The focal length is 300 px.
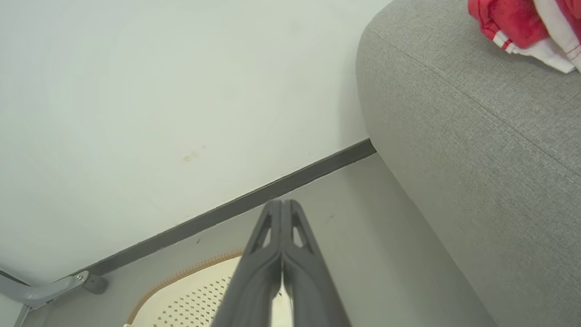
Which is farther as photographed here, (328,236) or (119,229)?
(119,229)

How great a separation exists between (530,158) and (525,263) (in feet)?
0.25

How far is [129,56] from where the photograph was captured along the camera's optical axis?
54.4 centimetres

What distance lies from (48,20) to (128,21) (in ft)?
0.40

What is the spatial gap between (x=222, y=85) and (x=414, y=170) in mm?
386

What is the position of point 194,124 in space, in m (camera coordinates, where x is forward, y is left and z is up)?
(0.630, 0.194, 0.077)

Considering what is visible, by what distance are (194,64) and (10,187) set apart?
0.51m

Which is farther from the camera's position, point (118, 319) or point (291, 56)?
point (118, 319)

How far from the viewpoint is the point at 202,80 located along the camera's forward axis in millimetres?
582

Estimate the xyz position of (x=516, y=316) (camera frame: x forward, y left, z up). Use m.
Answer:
(0.234, -0.192, -0.128)

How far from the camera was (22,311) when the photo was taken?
77.6 centimetres

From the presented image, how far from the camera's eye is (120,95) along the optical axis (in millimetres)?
579

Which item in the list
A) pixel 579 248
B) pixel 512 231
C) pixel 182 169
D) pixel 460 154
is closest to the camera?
pixel 579 248

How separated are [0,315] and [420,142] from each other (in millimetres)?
1069

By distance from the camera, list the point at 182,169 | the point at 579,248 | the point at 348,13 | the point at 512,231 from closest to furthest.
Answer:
the point at 579,248 → the point at 512,231 → the point at 348,13 → the point at 182,169

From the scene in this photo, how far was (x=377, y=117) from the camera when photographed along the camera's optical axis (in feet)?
1.56

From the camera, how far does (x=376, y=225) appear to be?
59.2 centimetres

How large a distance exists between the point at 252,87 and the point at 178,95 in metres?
0.14

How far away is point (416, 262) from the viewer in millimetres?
503

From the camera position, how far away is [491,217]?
23.3 centimetres

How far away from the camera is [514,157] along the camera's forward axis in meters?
0.21

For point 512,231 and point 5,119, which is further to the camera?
point 5,119

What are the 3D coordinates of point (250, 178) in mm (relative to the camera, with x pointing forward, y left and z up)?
(728, 94, -37)
